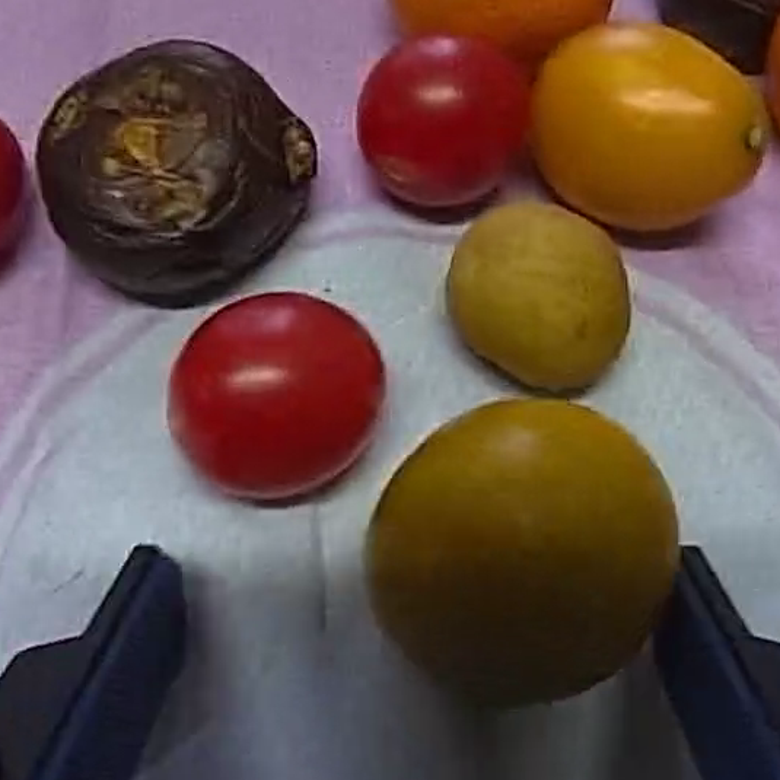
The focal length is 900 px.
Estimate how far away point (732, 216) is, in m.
0.16
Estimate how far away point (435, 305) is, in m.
0.15
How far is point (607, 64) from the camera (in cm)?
13.9
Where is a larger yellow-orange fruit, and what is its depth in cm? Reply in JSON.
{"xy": [518, 550], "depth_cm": 9.5}
